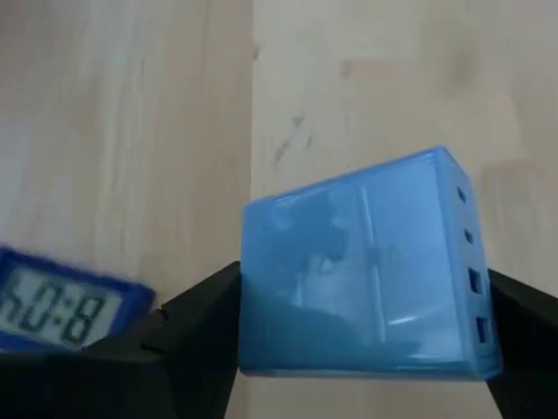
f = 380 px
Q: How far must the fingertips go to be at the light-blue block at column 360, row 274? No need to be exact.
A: Approx. 3 cm.
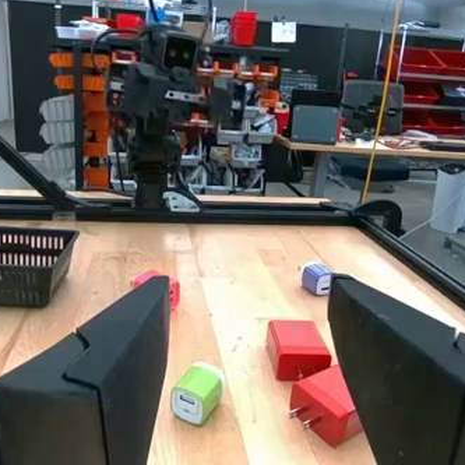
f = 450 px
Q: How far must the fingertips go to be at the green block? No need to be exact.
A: Approx. 24 cm.
